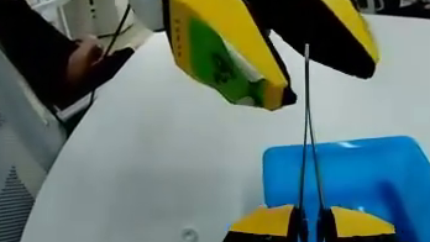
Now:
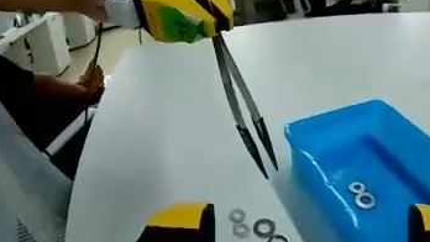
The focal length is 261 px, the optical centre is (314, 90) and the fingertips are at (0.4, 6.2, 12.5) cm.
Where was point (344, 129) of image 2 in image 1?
[355, 166]
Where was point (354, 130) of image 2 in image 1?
[370, 171]
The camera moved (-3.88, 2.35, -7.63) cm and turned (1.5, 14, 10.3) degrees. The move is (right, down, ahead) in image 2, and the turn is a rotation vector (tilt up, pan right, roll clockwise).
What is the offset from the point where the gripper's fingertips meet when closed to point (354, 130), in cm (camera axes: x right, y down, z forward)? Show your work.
Same point in image 1: (370, 171)
Lens distortion: small
Corrected for the turn = (370, 171) rotated by (-1.5, -14, -10.3) degrees = (320, 171)
Disparity in y = 171 - 130 = 41 px
Pixels from centre = 171 - 90 = 81 px
Depth = (focal length × move down - pixels from centre × move ahead) / disparity = (261 × 2.35 - 81 × (-7.63)) / 41 = (613.35 - (-618.03)) / 41 = 1231.38 / 41 = 30.0 cm
Right of the camera = (x - centre x) × depth / focal length = (354 - 314) × 30.0 / 261 = 4.6 cm
Down from the camera = (y - centre y) × depth / focal length = (130 - 90) × 30.0 / 261 = 4.6 cm
From the fingertips = (right, down, depth) - fingertips = (4.6, 4.6, 30.0) - (0.4, 6.2, 12.5) = (4.2, -1.6, 17.5) cm
If I closed now, would that point be between the fingertips? no
